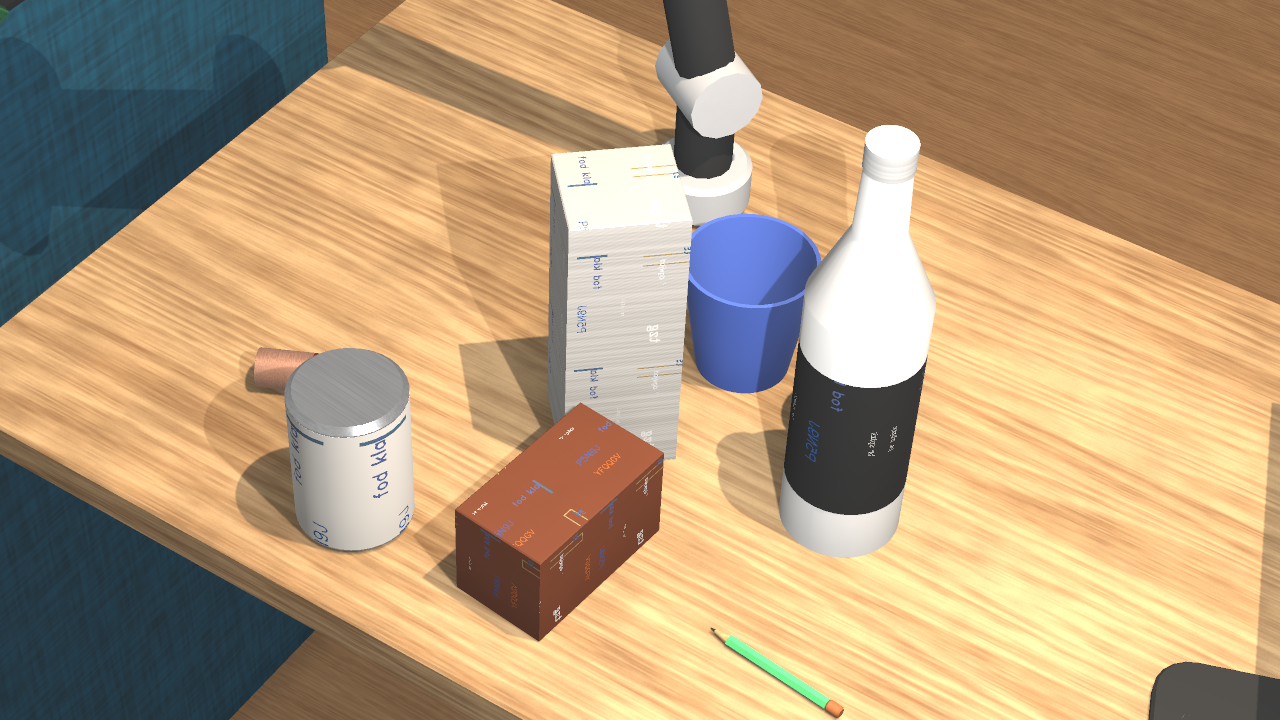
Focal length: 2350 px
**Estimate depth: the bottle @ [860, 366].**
1.34 meters

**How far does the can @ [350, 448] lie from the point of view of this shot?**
1.38 meters

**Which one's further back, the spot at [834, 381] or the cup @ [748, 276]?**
The cup @ [748, 276]

